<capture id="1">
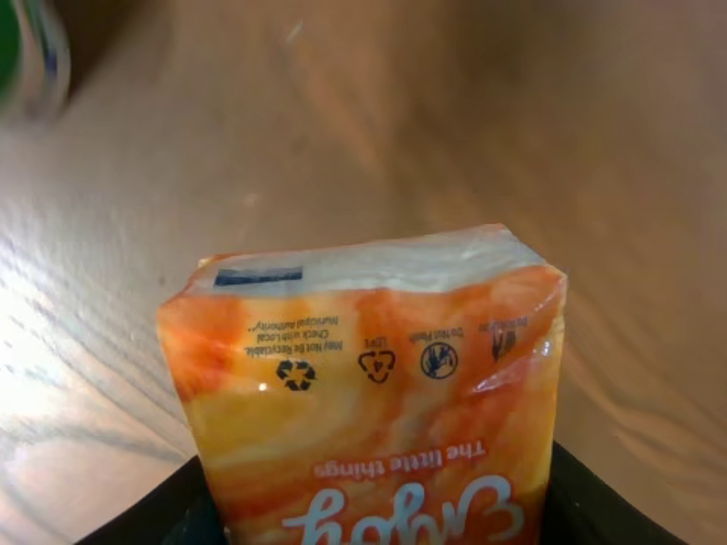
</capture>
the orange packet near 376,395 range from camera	0.063 m
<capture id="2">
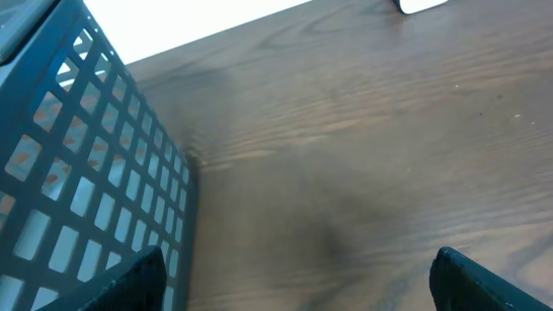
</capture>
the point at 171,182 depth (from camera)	0.355 m
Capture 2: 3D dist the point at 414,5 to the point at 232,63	0.317 m
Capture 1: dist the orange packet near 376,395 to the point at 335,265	0.021 m
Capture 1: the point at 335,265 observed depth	0.074 m
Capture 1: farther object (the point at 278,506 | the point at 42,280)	the point at 42,280
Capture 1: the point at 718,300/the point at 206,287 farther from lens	the point at 718,300
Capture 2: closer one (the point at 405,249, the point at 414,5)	the point at 405,249
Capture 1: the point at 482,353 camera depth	0.062 m
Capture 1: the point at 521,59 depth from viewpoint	0.271 m
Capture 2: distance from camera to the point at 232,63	0.582 m
